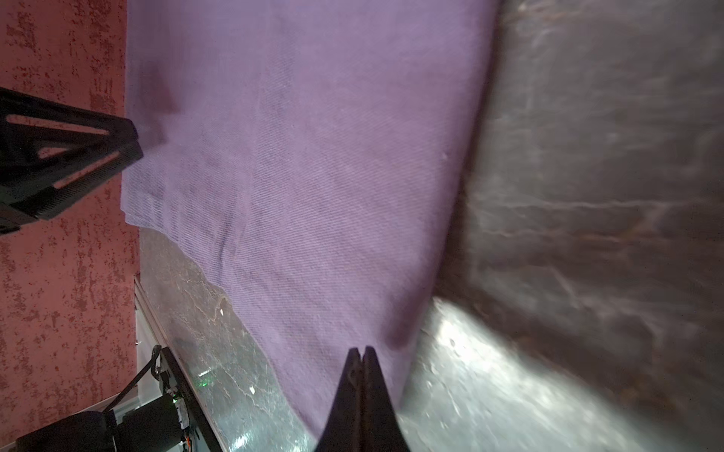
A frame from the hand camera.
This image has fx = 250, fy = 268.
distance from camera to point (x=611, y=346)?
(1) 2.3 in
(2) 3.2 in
(2) 3.2 in
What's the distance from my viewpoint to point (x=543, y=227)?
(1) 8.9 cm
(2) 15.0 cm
(1) 8.9 cm
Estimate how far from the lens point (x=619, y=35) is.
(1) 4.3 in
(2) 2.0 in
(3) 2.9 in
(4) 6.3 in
(3) 2.9 in
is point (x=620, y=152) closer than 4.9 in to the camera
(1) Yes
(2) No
(1) Yes
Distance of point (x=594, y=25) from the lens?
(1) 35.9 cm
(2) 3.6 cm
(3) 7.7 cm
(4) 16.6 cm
(3) 7.7 cm
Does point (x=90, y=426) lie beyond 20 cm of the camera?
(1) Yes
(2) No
(1) Yes
